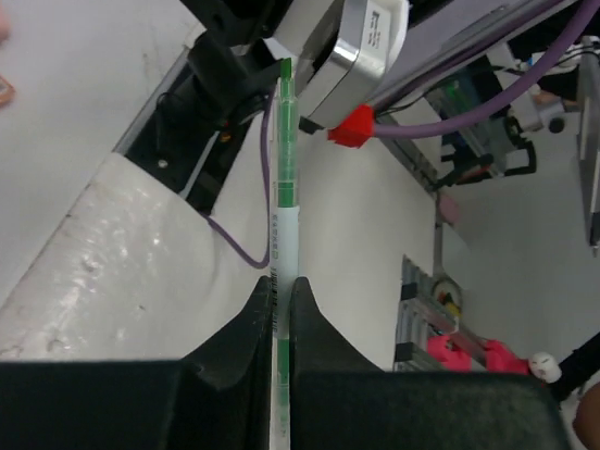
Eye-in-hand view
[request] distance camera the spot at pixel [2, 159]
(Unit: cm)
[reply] The spot at pixel [2, 159] sits about 36.2 centimeters away.
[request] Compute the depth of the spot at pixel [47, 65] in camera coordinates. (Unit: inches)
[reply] That's 16.4 inches.
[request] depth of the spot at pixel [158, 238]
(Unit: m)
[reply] Estimated at 0.438 meters.
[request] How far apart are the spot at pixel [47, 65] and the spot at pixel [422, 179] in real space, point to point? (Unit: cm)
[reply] Looks like 75.8 centimeters.
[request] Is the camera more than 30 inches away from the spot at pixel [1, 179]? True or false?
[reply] False.
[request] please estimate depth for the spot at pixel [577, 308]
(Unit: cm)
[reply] That's 206.3 centimeters.
